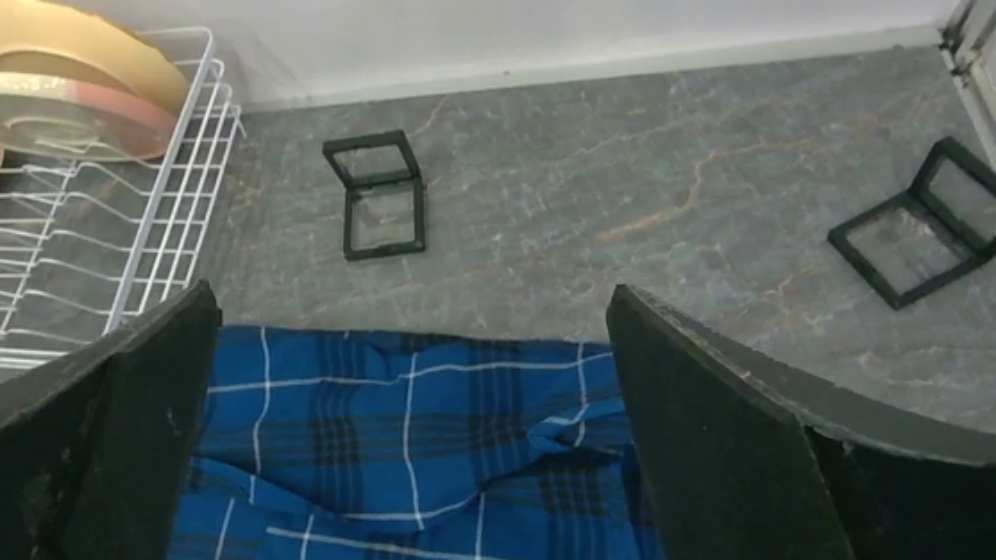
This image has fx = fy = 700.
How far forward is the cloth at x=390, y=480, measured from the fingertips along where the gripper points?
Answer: 8.4 cm.
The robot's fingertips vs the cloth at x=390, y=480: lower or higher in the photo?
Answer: Higher.
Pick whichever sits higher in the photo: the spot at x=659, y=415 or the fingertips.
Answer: The fingertips.
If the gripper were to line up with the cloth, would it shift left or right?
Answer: Left.
